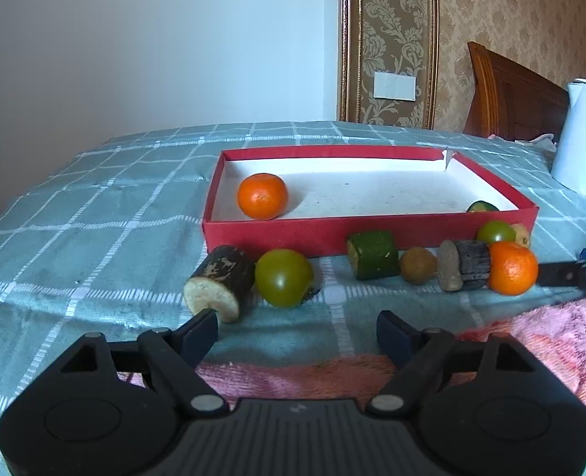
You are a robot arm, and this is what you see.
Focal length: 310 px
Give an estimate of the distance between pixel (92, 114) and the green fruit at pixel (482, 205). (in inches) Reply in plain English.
I get 38.6 inches.
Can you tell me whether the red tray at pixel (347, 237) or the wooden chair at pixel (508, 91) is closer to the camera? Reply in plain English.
The red tray, it seems.
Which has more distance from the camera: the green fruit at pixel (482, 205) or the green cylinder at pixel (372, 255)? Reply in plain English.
That's the green fruit.
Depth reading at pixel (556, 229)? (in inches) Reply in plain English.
Looks like 10.6 inches.
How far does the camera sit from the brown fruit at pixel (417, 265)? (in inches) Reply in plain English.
I'd estimate 7.4 inches.
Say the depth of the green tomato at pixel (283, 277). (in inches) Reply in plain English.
I'd estimate 6.5 inches.
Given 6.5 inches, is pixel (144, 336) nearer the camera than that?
Yes.
